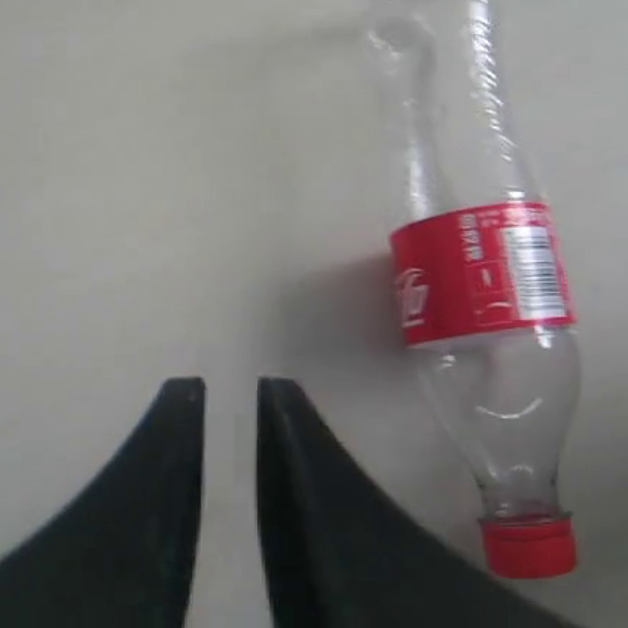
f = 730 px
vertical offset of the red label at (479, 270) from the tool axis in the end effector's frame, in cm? 3 centimetres down
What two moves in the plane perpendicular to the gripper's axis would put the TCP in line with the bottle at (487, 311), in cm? 9 centimetres to the right, 4 centimetres down
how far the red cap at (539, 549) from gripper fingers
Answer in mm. Around 184 millimetres
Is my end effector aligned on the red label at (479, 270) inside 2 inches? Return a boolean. False
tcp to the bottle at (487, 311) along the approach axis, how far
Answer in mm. Around 131 millimetres
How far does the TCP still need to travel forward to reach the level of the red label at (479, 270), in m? Around 0.14 metres
